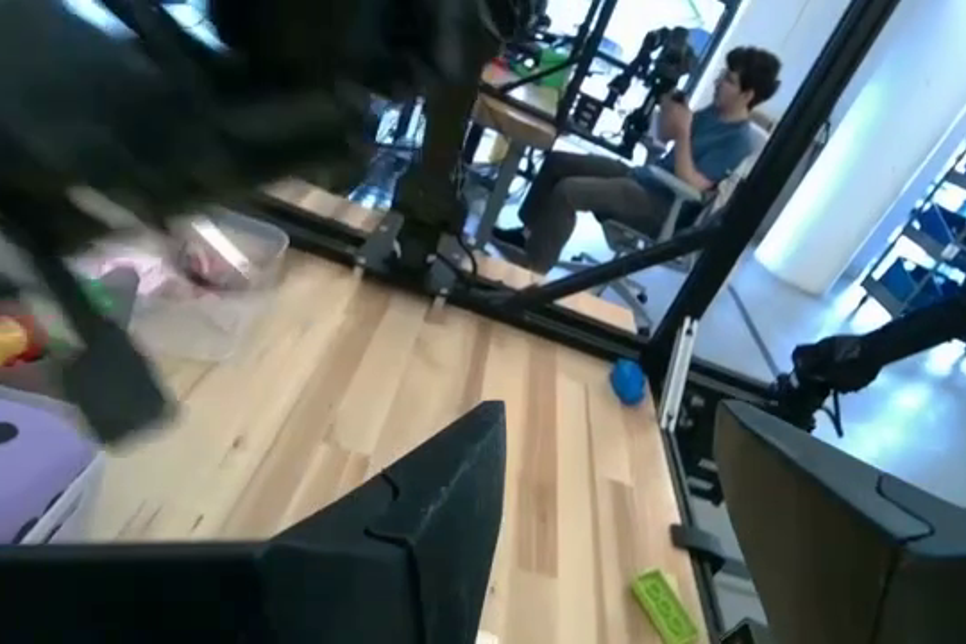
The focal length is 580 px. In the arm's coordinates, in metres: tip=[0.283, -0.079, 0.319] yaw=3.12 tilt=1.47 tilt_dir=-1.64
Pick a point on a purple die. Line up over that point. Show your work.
Purple die: pixel (40, 449)
Going straight down, the gripper lands: below the picture
Error right in the picture ≈ -0.215 m
Error up in the picture ≈ 0.155 m
Picture right, in the arm's axes = (cos(yaw), sin(yaw)) = (cos(3.12), sin(3.12)) = (-1.000, 0.022)
Picture up, in the arm's axes = (-sin(yaw), cos(yaw)) = (-0.022, -1.000)
Move = error right · picture right + error up · picture up = -0.215 · (-1.000, 0.022) + 0.155 · (-0.022, -1.000) = (0.212, -0.160) m
New position = tip + move = (0.283, -0.079) + (0.212, -0.160) = (0.495, -0.239) m
Distance to move = √(0.212² + (-0.160)²) = 0.266 m
Already lined up (within 0.02 m)? 0.266 ≥ 0.02, so no
